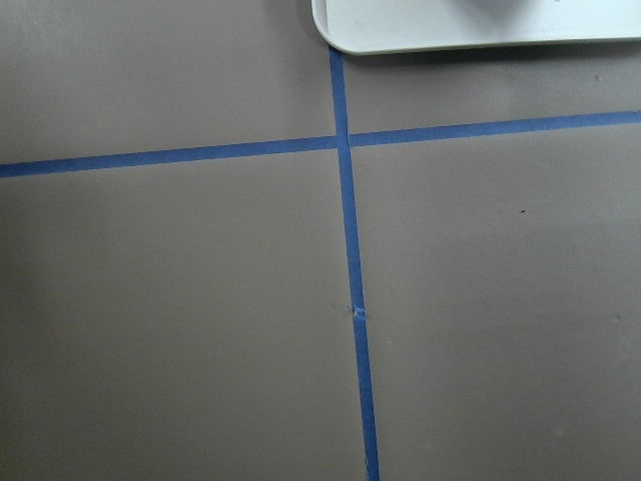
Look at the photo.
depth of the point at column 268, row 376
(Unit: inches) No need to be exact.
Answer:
14 inches, roughly.
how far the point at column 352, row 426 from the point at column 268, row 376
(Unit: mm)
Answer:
My estimate is 77 millimetres.
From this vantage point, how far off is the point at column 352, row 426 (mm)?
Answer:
That's 370 millimetres.
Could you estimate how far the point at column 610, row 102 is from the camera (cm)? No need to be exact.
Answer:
Looks like 37 centimetres.
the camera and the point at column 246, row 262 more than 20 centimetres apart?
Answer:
yes
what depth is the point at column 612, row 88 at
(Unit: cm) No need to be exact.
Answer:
The point at column 612, row 88 sits about 37 centimetres away.
